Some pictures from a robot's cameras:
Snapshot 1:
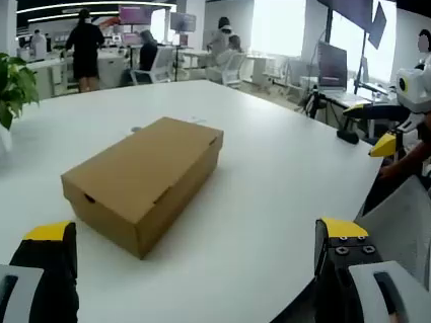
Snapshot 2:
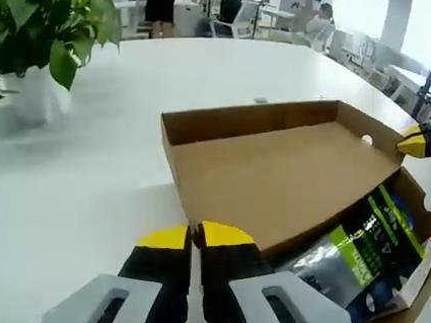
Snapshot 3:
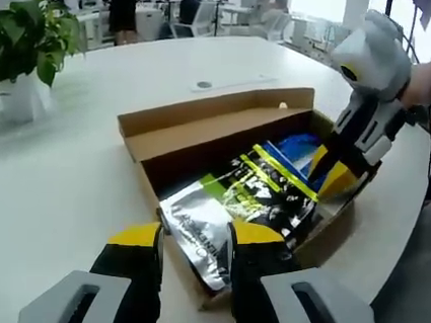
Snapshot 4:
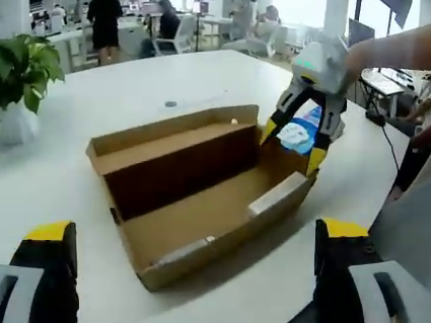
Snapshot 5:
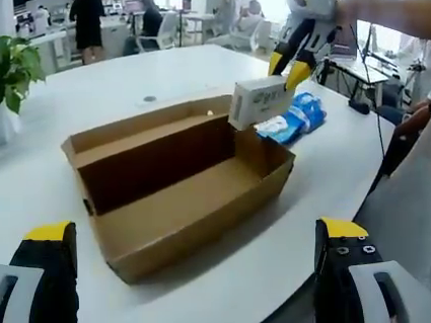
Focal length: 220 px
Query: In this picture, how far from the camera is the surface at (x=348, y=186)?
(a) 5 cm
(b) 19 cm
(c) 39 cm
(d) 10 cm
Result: c
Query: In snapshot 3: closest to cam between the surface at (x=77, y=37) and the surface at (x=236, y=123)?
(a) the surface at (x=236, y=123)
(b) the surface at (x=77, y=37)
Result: a
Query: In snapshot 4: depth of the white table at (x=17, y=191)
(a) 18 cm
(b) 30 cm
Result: b
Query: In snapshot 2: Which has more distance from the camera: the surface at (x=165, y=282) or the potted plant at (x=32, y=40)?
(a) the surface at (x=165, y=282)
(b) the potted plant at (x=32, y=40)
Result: b
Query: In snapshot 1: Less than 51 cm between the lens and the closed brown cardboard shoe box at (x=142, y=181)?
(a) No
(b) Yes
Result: b
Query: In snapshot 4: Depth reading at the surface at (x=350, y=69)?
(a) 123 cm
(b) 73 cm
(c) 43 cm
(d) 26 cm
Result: d
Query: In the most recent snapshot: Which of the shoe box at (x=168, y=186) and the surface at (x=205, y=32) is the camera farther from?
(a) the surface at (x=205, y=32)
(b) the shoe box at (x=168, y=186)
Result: a
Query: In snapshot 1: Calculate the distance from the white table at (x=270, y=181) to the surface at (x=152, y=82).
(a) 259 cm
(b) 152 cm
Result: a
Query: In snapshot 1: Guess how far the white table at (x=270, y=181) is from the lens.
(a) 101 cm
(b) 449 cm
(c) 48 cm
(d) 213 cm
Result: c
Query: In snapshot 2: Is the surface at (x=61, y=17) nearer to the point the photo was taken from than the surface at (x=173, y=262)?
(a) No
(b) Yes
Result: a
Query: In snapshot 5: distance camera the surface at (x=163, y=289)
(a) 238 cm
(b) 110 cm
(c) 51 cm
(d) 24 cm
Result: d
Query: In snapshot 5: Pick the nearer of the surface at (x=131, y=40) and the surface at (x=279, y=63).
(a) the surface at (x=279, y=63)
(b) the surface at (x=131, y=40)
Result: a
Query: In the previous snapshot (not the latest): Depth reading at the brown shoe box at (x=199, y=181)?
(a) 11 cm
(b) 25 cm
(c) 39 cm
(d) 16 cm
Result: c
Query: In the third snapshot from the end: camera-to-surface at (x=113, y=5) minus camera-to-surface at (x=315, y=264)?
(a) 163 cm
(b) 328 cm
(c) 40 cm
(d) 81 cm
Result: a
